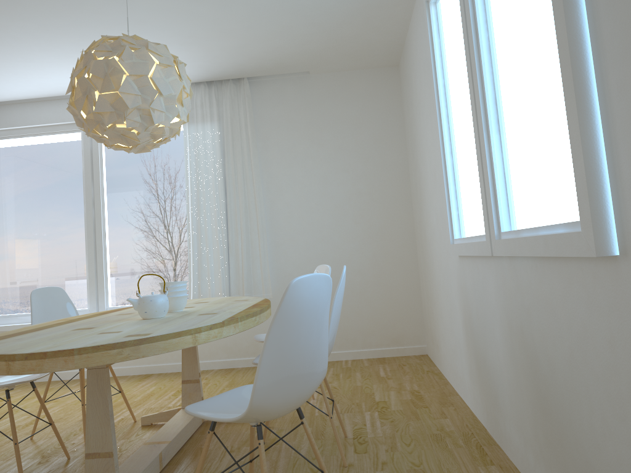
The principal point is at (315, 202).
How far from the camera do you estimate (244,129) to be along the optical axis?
17.0 feet

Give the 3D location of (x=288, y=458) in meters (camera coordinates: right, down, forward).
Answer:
(-0.13, 1.24, 2.63)

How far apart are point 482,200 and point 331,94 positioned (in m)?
3.13

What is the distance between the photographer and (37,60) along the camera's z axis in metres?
4.39

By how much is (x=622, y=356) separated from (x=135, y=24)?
366 centimetres

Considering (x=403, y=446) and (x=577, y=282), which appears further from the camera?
(x=403, y=446)

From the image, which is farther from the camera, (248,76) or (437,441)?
(248,76)

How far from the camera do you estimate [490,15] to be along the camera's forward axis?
7.37ft

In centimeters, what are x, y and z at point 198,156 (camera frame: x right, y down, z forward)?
(-111, -43, 515)

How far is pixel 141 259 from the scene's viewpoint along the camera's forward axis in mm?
5272

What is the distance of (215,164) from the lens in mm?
5149

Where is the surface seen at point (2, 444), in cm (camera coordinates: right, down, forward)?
(-185, 144, 323)

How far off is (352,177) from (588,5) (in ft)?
12.6

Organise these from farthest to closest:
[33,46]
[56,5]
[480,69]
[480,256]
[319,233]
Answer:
[319,233]
[33,46]
[56,5]
[480,256]
[480,69]

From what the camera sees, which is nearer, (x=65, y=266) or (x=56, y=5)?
(x=56, y=5)

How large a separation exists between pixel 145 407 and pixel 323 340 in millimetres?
2480

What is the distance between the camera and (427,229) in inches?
168

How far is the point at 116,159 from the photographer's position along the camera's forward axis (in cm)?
539

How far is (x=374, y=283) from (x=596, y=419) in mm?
3556

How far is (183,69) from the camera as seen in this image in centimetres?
298

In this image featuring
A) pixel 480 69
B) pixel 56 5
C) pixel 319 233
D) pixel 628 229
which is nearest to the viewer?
pixel 628 229

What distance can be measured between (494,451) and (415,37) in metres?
2.82

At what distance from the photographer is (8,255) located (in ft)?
17.6
